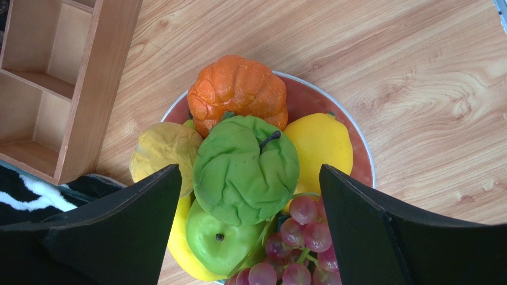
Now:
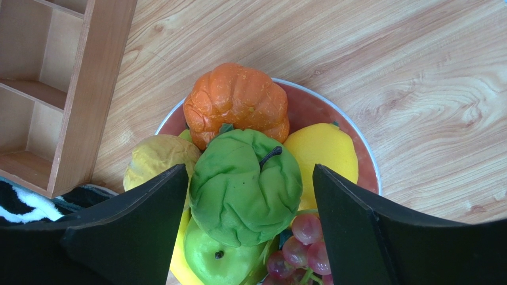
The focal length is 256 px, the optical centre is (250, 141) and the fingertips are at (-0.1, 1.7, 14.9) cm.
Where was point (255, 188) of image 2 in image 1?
[255, 167]
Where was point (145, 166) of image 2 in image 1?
[151, 149]
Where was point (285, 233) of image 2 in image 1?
[283, 215]
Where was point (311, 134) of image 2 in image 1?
[308, 123]
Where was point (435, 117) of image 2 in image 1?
[427, 110]
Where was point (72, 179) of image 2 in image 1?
[78, 167]
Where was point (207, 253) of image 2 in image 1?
[208, 236]
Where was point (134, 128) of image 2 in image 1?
[138, 119]
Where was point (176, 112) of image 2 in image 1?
[179, 103]
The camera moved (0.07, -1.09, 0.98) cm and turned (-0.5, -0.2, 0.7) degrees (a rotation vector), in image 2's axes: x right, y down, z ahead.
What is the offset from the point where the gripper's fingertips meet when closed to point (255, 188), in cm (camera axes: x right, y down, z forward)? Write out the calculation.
Same point in image 1: (255, 167)
Lens distortion: small
Corrected for the turn = (255, 167) rotated by (0.5, 0.2, -0.7) degrees = (256, 165)
Disparity in y = 165 − 188 = -23 px
Pixels from centre = 165 − 141 = 24 px
Depth = (focal length × move down − pixels from centre × move ahead) ÷ disparity = (256 × (-1.09) − 24 × 0.98) ÷ (-23) = (-279.04 − 23.52) ÷ (-23) = -302.56 ÷ (-23) = 13.2 cm
Right of the camera = (x − centre x) × depth ÷ focal length = (255 − 250) × 13.2 ÷ 256 = 0.3 cm
Down from the camera = (y − centre y) × depth ÷ focal length = (188 − 141) × 13.2 ÷ 256 = 2.4 cm
From the fingertips = (right, down, depth) − fingertips = (0.3, 2.4, 13.2) − (-0.1, 1.7, 14.9) = (0.4, 0.7, -1.7) cm
Is that point where the fingertips would close? yes
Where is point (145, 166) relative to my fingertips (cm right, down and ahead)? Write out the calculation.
Same point in image 1: (151, 149)
Lens distortion: small
Corrected for the turn = (151, 149) rotated by (0.5, 0.2, -0.7) degrees = (152, 148)
Disparity in y = 148 − 166 = -18 px
Pixels from centre = 148 − 141 = 7 px
Depth = (focal length × move down − pixels from centre × move ahead) ÷ disparity = (256 × (-1.09) − 7 × 0.98) ÷ (-18) = (-279.04 − 6.86) ÷ (-18) = -285.9 ÷ (-18) = 15.9 cm
Right of the camera = (x − centre x) × depth ÷ focal length = (145 − 250) × 15.9 ÷ 256 = -6.5 cm
Down from the camera = (y − centre y) × depth ÷ focal length = (166 − 141) × 15.9 ÷ 256 = 1.6 cm
From the fingertips = (right, down, depth) − fingertips = (-6.5, 1.6, 15.9) − (-0.1, 1.7, 14.9) = (-6.4, -0.1, 1.0) cm
Is that point where the fingertips would close? no
